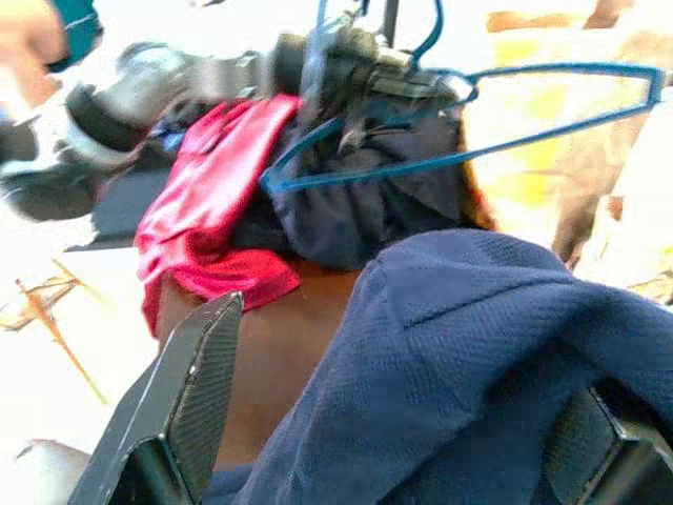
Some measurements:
Operator: Work out how far the spot at pixel [267, 156] is from the camera's viewpoint.
[A] 47 centimeters [B] 212 centimeters [C] 128 centimeters [D] 78 centimeters
Robot: [A] 47 centimeters
Operator: Does the spot at pixel [162, 362] lie farther from the camera than the spot at pixel [404, 207]?
[A] Yes [B] No
Robot: [B] No
Operator: For my depth test, please say which of the spot at pixel [623, 170] and the spot at pixel [515, 297] is the farther object.
[A] the spot at pixel [515, 297] [B] the spot at pixel [623, 170]
Robot: [B] the spot at pixel [623, 170]
Operator: What distance is the spot at pixel [399, 469] from the camera at?
[A] 3 centimeters [B] 5 centimeters [C] 8 centimeters
Robot: [C] 8 centimeters
Operator: Quick one: depth of the spot at pixel [365, 115]?
[A] 80 centimeters [B] 132 centimeters [C] 49 centimeters [D] 30 centimeters
Robot: [D] 30 centimeters
